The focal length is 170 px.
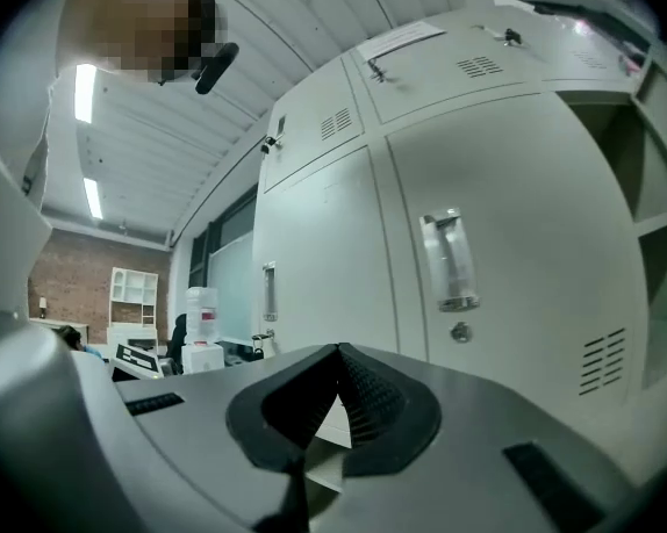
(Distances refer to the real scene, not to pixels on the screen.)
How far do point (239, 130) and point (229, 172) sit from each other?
1.566 feet

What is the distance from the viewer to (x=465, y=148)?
15.4cm

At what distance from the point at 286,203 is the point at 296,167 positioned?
0.264 feet

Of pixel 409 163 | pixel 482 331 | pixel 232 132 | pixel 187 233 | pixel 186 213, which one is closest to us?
pixel 482 331

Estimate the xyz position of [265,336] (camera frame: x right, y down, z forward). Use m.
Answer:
(-0.124, 0.128, 0.301)

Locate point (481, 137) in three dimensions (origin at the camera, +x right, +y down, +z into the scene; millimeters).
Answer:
(180, -155, 141)

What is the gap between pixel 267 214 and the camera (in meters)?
0.354

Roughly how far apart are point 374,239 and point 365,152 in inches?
5.57

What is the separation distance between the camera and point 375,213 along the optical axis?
0.215m

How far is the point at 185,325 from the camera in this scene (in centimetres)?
160.1

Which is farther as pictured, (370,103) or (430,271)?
(370,103)

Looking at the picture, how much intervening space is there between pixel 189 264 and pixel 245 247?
209.0cm

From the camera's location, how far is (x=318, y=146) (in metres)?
0.295

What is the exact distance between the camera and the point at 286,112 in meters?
0.407

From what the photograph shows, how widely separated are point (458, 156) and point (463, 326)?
194 mm

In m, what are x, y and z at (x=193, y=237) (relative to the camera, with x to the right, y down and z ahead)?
(-2.856, -0.561, 3.007)

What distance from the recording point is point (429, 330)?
165 mm

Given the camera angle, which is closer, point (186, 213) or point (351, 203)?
point (351, 203)

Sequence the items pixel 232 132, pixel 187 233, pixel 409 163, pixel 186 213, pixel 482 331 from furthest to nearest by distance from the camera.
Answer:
pixel 187 233 > pixel 186 213 > pixel 232 132 > pixel 409 163 > pixel 482 331

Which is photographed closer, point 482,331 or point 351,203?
point 482,331

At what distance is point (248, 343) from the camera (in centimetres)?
165.8

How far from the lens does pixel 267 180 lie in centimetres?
37.9

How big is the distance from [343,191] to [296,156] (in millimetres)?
172
